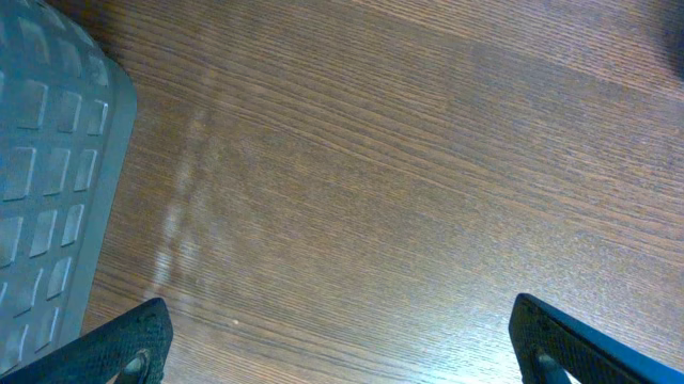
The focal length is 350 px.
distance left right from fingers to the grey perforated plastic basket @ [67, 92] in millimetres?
left by 146 millimeters
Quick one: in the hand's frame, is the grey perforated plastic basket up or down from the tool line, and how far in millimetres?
up by 40 millimeters
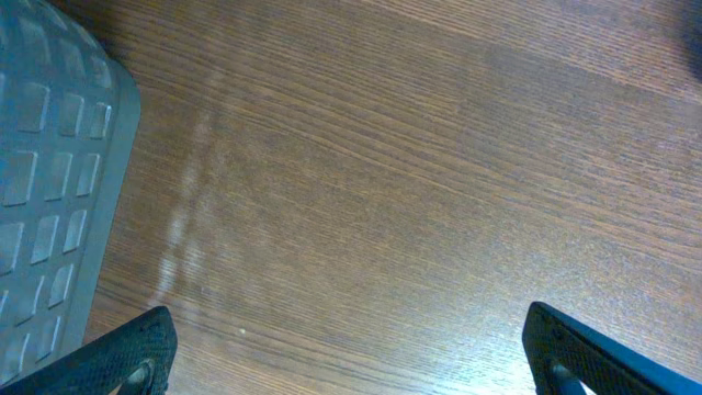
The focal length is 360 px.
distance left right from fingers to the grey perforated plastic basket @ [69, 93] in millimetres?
left by 146 millimeters
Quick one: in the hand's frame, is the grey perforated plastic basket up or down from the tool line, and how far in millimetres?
up by 40 millimeters
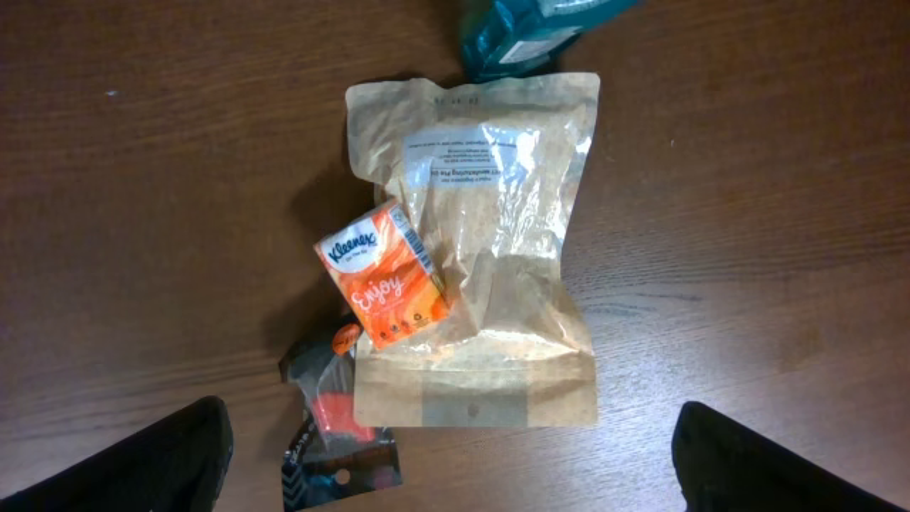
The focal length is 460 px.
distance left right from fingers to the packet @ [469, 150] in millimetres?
right by 10 millimeters
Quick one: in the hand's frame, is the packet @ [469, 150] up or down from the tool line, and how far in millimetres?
up by 17 millimeters
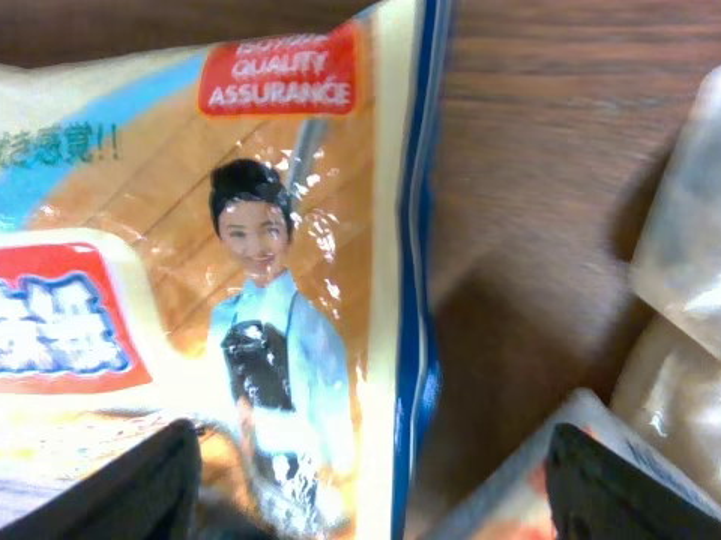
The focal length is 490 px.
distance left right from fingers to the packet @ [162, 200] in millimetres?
left by 46 millimeters
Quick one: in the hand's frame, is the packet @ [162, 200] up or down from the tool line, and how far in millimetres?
up by 40 millimeters
